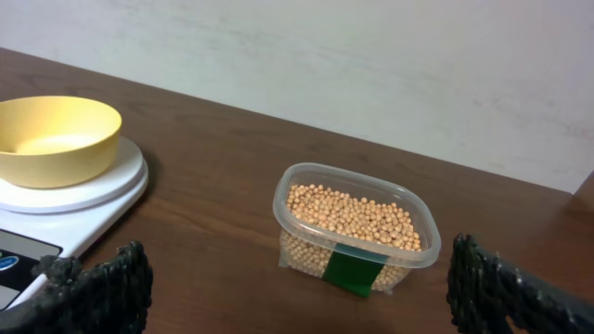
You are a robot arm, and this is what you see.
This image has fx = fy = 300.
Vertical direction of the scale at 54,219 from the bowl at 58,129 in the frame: down
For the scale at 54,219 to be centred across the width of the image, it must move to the right.
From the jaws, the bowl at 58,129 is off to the left as seen in the photo.
